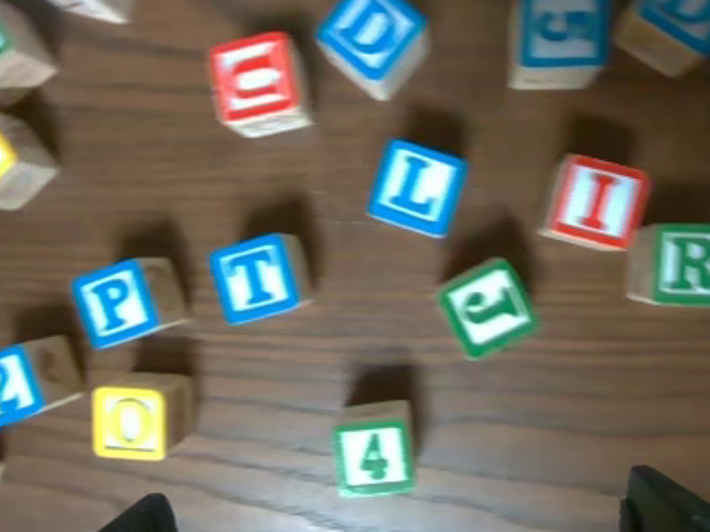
- Interpolating halfway from the red-bordered cube seen at (601,190) toward the yellow letter block seen at (142,400), is the new point to the left or right of where you started?
- Left.
- Sorting the yellow letter block seen at (142,400) and the red-bordered cube seen at (601,190) by pixel row counted from the top, smallest first, which ends up first in the list: the red-bordered cube seen at (601,190) or the yellow letter block seen at (142,400)?
- The red-bordered cube.
- If I put my fingers on the left side of the red-bordered cube seen at (601,190), from the camera's view, are they between the red-bordered cube seen at (601,190) and the yellow letter block seen at (142,400)?
- Yes.
